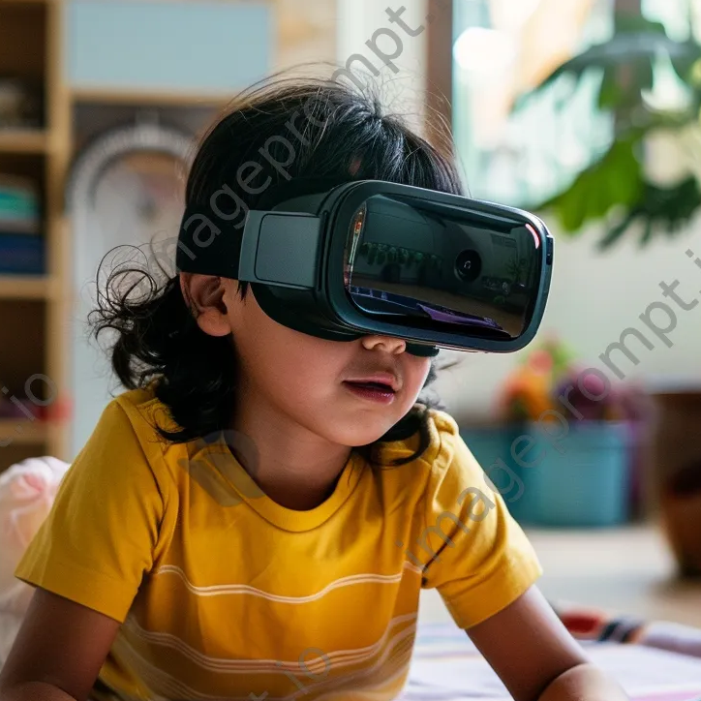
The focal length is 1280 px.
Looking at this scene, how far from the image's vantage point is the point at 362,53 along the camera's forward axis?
3058 mm

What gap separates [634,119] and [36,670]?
1853 millimetres

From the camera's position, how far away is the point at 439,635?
137 cm

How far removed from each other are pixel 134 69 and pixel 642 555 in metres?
1.51

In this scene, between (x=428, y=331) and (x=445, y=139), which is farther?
(x=445, y=139)

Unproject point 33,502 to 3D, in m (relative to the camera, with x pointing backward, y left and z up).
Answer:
(-1.07, 0.27, -0.13)

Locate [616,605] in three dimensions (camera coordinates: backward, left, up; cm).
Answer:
(-189, -39, -38)

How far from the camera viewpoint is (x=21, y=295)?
2.87 metres

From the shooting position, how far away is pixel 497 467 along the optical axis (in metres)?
3.19

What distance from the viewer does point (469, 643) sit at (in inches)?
52.0

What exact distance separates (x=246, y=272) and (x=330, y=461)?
155 mm

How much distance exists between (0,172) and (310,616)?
7.82ft

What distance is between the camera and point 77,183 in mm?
2858

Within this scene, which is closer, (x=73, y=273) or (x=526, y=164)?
(x=73, y=273)

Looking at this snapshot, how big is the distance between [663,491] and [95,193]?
56.2 inches

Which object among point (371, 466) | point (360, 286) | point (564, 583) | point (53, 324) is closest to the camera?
point (360, 286)

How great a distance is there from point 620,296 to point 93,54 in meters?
1.46

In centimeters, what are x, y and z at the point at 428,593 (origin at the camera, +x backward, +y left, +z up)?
(-199, -12, -38)

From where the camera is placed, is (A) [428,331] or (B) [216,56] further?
(B) [216,56]

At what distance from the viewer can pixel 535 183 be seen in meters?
3.43

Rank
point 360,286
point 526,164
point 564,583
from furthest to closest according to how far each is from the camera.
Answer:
point 526,164 → point 564,583 → point 360,286

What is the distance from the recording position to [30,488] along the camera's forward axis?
108 cm

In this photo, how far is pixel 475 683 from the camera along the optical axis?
1114 mm
